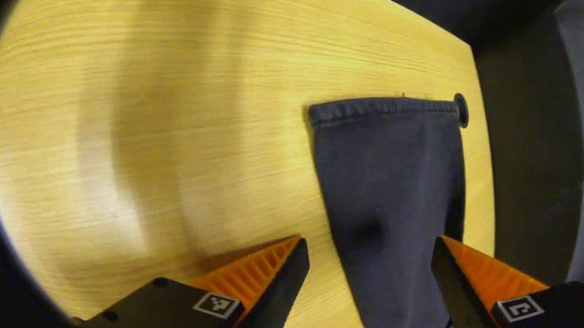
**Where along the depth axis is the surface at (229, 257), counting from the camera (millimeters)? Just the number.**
184

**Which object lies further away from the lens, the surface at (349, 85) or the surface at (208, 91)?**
surface at (349, 85)

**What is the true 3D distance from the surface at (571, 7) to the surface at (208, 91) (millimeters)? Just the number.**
621

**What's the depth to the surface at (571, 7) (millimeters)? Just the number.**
174

